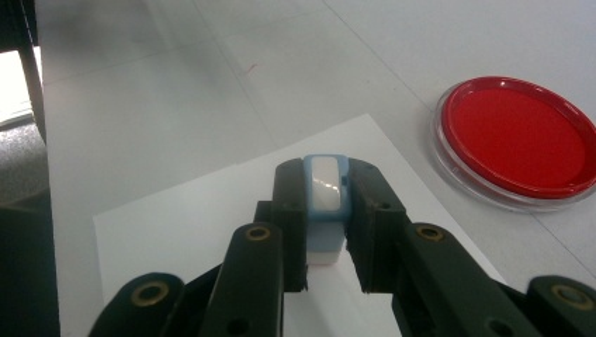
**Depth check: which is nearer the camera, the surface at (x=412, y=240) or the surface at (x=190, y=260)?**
the surface at (x=412, y=240)

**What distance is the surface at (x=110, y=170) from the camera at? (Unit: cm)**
approx. 15.1 cm

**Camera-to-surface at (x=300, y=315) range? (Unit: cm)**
approx. 11.8 cm

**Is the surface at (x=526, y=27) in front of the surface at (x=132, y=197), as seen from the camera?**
nope

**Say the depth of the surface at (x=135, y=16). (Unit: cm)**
approx. 22.2 cm

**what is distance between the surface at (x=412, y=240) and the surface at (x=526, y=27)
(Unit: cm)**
approx. 24.8 cm

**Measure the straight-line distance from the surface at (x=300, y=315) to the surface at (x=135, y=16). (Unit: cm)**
approx. 23.1 cm

